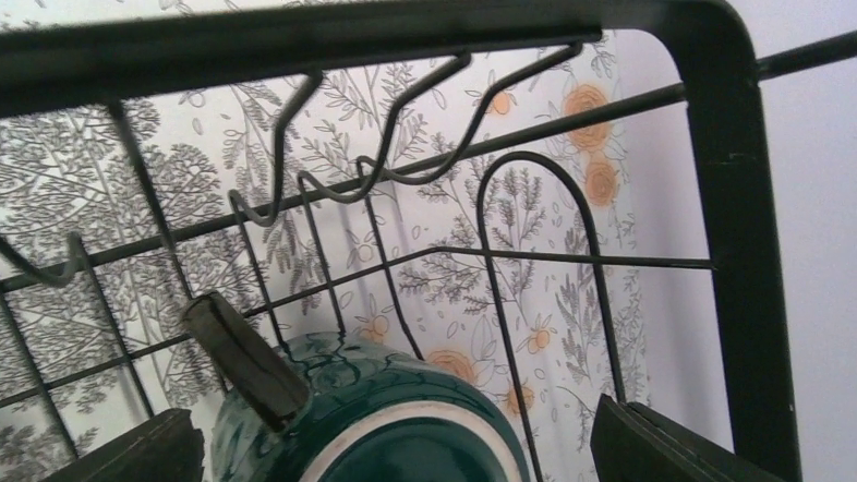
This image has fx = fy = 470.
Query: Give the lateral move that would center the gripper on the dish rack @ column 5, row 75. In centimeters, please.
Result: 4.1 cm to the left
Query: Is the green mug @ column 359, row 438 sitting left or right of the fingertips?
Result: left
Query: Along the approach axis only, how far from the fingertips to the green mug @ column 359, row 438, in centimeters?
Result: about 1.2 cm
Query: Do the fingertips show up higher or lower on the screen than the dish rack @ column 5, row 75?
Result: lower
